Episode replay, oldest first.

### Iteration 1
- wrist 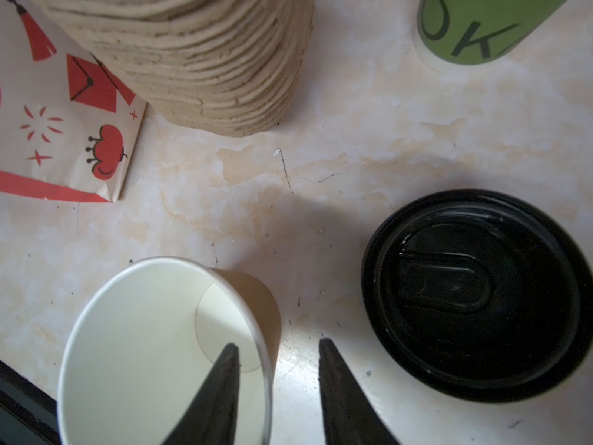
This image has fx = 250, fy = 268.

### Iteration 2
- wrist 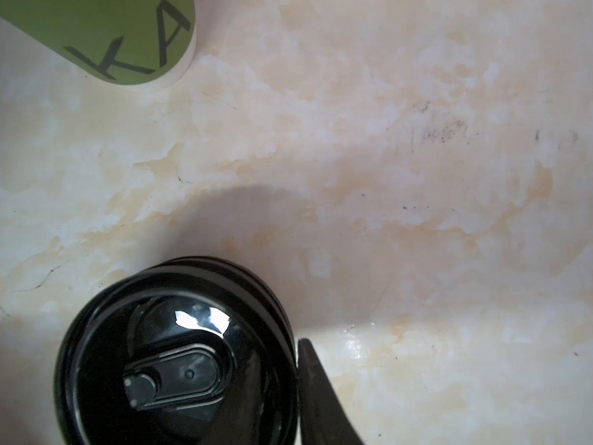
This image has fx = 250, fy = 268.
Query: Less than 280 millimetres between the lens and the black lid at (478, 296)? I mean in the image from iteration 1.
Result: Yep
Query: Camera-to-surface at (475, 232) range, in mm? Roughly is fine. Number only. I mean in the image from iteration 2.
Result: 151

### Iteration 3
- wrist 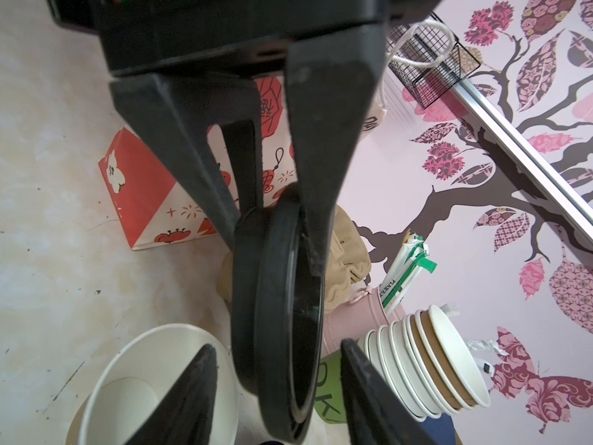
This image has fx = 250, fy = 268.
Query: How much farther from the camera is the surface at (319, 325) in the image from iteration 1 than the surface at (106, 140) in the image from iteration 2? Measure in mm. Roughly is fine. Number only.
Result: 47

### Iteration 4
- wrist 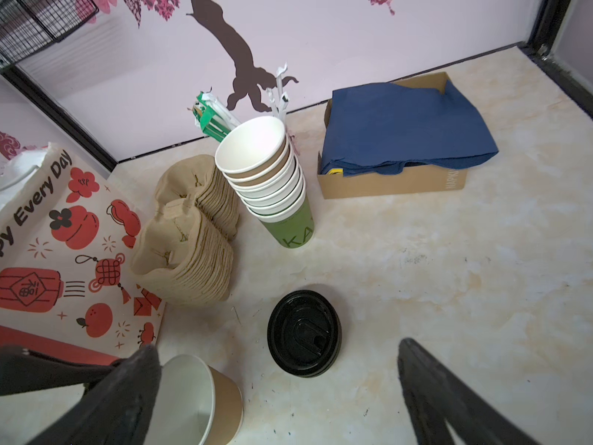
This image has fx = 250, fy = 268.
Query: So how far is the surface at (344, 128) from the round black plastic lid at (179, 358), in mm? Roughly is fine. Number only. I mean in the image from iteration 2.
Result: 133
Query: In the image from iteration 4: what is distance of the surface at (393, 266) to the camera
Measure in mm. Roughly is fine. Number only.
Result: 350

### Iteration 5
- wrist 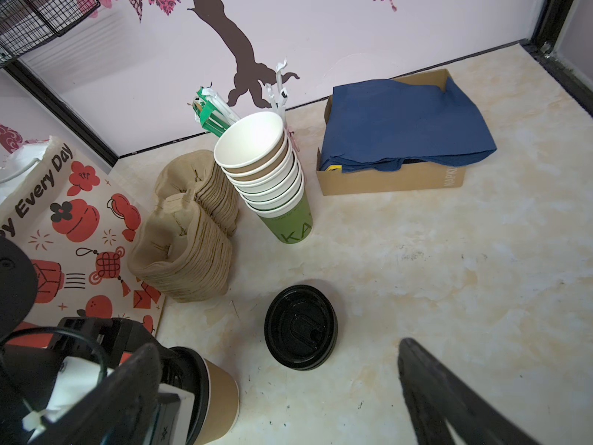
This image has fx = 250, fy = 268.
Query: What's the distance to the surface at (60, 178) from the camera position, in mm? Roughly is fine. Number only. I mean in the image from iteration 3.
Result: 232
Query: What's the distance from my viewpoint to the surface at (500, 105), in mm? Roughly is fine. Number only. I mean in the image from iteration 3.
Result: 577
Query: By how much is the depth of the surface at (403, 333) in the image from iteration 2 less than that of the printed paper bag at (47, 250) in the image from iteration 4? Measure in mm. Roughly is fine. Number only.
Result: 131
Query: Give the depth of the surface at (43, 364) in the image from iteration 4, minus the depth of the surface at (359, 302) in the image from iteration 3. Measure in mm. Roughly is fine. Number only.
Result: -249
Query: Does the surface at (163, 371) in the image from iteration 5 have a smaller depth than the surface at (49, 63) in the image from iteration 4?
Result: Yep
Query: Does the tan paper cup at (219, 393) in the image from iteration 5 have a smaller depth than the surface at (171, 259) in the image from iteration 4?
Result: Yep
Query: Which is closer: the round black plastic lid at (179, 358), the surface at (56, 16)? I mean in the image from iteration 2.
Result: surface at (56, 16)
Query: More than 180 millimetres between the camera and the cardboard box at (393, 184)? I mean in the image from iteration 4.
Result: Yep
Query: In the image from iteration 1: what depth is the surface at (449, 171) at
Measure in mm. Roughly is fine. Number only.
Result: 175
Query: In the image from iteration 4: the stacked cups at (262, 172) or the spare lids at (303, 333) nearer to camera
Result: stacked cups
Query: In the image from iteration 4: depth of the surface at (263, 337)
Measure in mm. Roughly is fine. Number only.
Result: 350
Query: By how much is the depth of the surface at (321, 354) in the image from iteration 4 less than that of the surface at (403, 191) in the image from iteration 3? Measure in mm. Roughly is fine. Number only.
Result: 397
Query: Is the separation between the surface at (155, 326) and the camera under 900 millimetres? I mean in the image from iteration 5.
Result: Yep
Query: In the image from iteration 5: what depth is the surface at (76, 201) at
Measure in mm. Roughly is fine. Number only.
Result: 319
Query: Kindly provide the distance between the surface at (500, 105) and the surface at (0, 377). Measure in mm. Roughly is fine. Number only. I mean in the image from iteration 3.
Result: 839
